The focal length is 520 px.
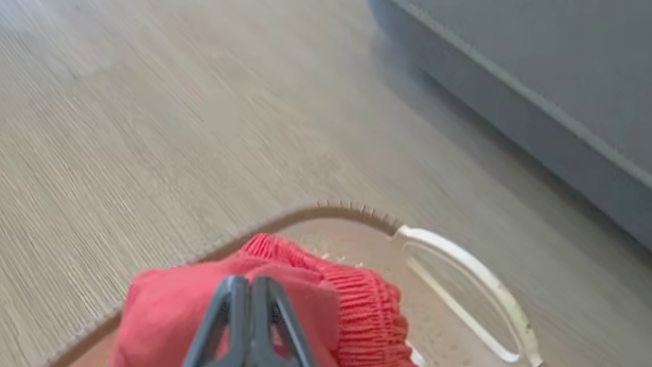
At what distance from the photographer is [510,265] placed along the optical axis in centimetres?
52.2

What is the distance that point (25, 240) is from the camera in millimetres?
471

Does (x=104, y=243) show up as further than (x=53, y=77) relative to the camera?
No

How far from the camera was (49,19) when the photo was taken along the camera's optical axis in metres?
0.643

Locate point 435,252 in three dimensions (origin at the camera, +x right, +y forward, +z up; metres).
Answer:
(0.066, 0.328, -0.043)

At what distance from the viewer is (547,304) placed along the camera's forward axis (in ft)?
1.648

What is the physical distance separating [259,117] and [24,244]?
0.920ft

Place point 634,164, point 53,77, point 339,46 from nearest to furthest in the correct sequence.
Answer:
point 634,164 → point 53,77 → point 339,46

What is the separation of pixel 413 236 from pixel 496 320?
7.2 cm

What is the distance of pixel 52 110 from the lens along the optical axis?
1.846 feet

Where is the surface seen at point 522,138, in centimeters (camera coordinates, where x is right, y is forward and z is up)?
(19.0, 53.8, 4.3)

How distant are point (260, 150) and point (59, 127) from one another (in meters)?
0.223

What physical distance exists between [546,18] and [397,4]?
15.6 centimetres

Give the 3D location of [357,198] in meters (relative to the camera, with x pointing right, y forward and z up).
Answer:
(0.031, 0.545, -0.017)

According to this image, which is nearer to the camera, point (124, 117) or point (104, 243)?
point (104, 243)

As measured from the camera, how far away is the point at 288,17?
69.3 centimetres

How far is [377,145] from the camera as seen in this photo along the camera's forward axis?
1.933 ft

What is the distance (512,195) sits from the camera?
1.874 ft

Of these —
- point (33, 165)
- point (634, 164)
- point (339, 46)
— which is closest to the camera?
point (634, 164)

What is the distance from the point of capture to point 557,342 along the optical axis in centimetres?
48.2

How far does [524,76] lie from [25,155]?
0.496m

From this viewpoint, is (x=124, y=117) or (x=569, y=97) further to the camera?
(x=124, y=117)

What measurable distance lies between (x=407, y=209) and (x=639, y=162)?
201 millimetres
